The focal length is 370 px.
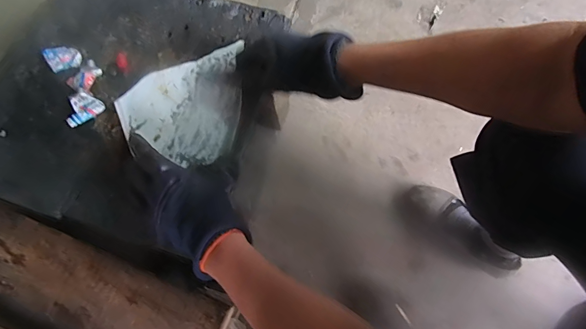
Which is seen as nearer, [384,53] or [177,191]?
[384,53]

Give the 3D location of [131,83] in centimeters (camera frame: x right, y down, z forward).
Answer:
(-21.2, -10.7, 48.1)

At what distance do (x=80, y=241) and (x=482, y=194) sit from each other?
57.4 centimetres

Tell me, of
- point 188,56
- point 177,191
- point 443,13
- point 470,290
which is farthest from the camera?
point 443,13

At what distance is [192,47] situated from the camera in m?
0.49

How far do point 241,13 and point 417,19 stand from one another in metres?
0.52

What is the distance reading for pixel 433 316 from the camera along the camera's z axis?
677mm

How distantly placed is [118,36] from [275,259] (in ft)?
1.50

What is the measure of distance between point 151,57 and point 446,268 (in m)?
0.63

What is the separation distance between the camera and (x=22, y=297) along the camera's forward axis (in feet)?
1.82

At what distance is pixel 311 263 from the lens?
2.335 ft

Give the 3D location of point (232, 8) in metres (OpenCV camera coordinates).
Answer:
(-0.084, -0.218, 0.512)

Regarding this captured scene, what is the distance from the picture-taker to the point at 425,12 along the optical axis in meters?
0.88

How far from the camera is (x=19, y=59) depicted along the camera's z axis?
49.2 cm

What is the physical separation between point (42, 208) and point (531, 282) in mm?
784

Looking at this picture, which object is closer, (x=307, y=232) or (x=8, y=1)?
(x=307, y=232)

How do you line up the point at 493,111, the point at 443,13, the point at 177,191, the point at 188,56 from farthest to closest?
the point at 443,13
the point at 188,56
the point at 177,191
the point at 493,111

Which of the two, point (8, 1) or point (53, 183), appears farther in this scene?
point (8, 1)

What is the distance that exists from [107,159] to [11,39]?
2.359 ft

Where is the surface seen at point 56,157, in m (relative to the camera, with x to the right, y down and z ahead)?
(-0.289, -0.008, 0.449)

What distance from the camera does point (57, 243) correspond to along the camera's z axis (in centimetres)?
57.8

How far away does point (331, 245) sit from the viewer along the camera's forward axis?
0.73 meters

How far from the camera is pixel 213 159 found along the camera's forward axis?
0.44m
